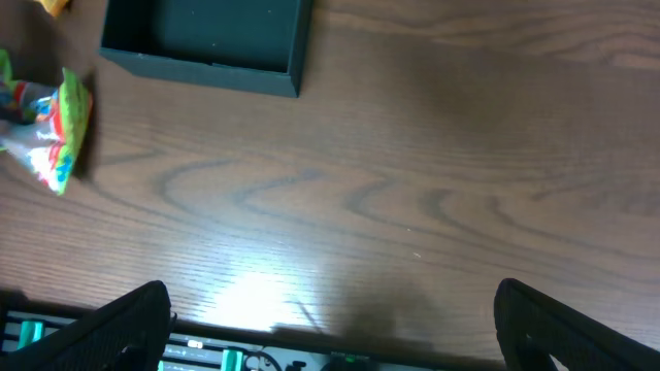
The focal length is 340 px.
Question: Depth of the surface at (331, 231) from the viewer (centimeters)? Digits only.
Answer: 40.8

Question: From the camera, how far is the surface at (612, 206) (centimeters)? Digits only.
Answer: 41.0

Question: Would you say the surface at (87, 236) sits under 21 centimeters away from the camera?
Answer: no

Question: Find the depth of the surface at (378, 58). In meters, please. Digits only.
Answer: 0.413

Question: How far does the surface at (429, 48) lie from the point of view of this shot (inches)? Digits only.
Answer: 16.3

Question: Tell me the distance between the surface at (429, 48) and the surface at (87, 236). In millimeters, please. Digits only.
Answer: 482

